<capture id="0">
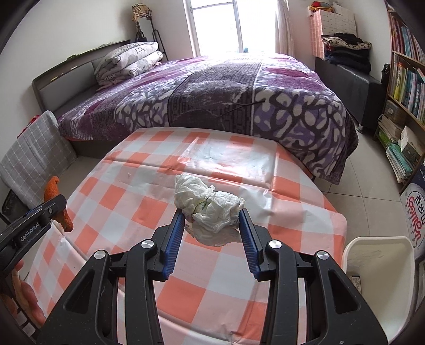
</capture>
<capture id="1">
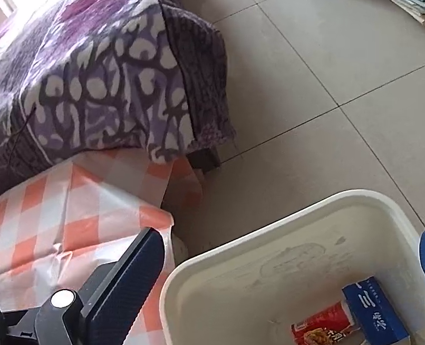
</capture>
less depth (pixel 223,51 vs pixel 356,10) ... pixel 223,51
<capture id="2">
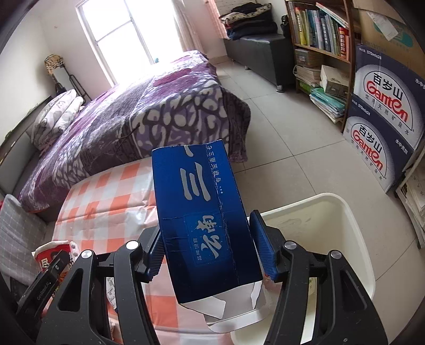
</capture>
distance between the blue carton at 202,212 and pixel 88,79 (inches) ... 115
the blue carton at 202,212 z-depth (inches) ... 4
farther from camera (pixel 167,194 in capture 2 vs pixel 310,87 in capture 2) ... pixel 310,87 in capture 2
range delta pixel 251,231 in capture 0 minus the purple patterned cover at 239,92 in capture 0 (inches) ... -12
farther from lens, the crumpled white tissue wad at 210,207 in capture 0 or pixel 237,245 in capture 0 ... pixel 237,245 in capture 0
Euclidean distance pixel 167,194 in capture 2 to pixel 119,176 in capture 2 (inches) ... 15
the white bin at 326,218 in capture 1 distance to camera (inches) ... 10
